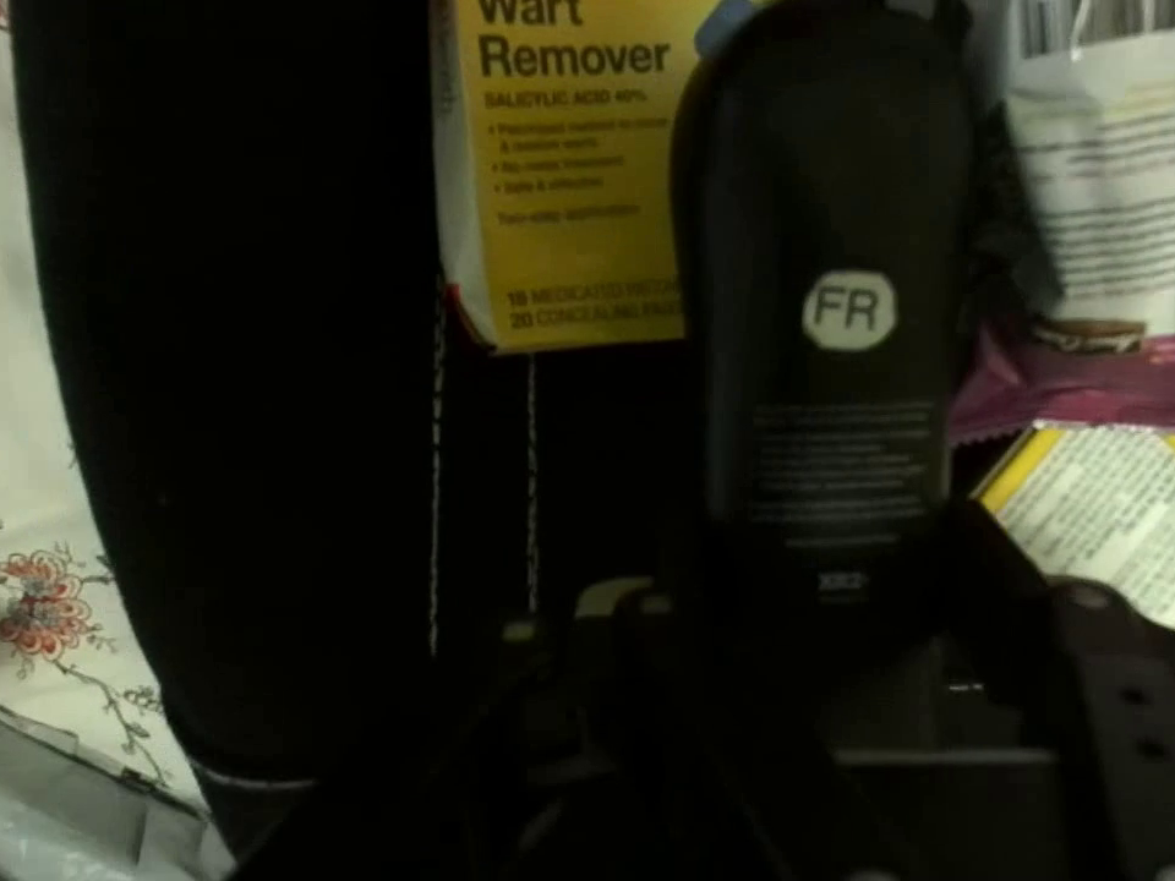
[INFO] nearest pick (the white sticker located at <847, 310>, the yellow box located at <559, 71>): The white sticker.
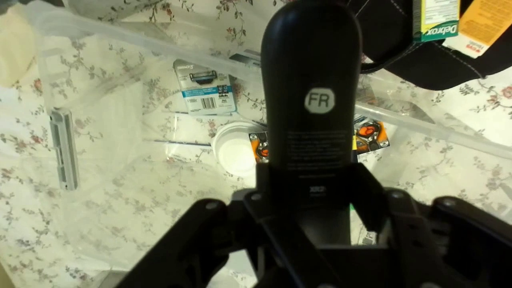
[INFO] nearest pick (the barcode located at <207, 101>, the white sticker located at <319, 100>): The white sticker.
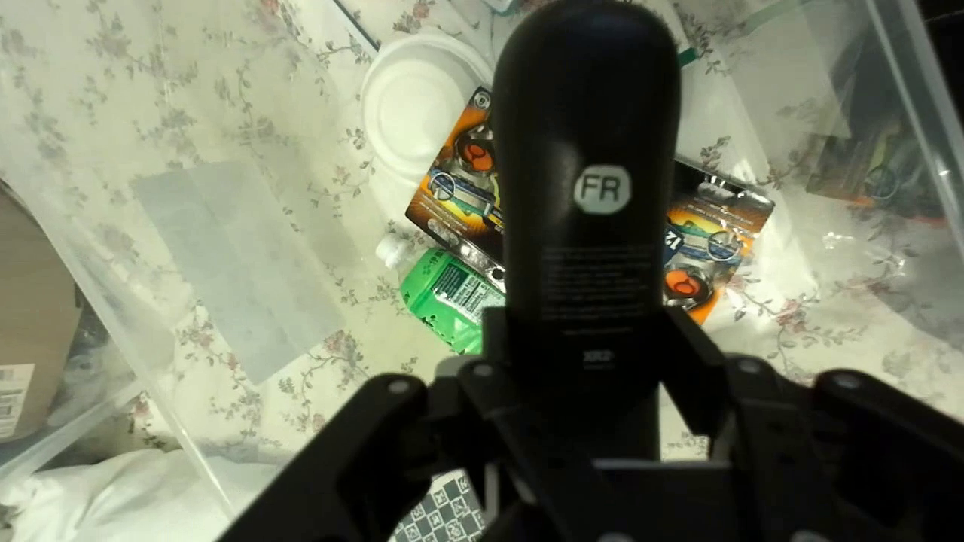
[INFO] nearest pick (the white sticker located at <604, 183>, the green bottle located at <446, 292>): The white sticker.
